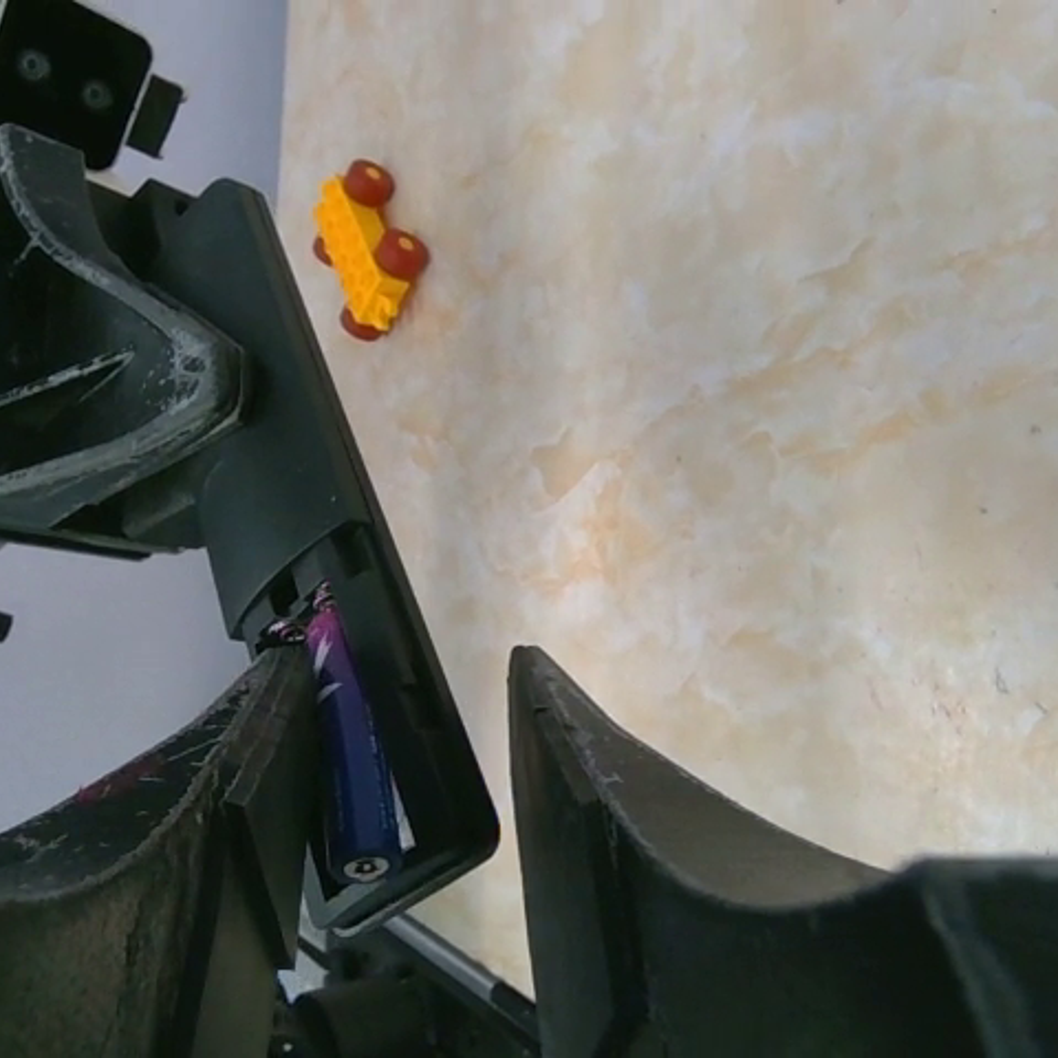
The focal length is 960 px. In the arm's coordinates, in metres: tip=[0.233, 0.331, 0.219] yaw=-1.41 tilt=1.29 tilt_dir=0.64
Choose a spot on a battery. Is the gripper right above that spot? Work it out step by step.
Battery: pixel (364, 821)
Going straight down, the gripper lands at: (406, 666)
Error right in the picture ≈ 0.006 m (as if seen from straight overhead; perspective puts the point's pixel left of the landing spot)
Error up in the picture ≈ -0.022 m
Picture right, in the arm's axes = (cos(yaw), sin(yaw)) = (cos(-1.41), sin(-1.41)) = (0.160, -0.987)
Picture up, in the arm's axes = (-sin(yaw), cos(yaw)) = (0.987, 0.160)
Move = error right × picture right + error up × picture up = 0.006 × (0.160, -0.987) + (-0.022) × (0.987, 0.160) = (-0.021, -0.009) m
New position = tip + move = (0.233, 0.331) + (-0.021, -0.009) = (0.212, 0.322) m
Length of the move = √((-0.021)² + (-0.009)²) = 0.023 m
Lined up (within 0.02 m)? 0.023 ≥ 0.02, so no
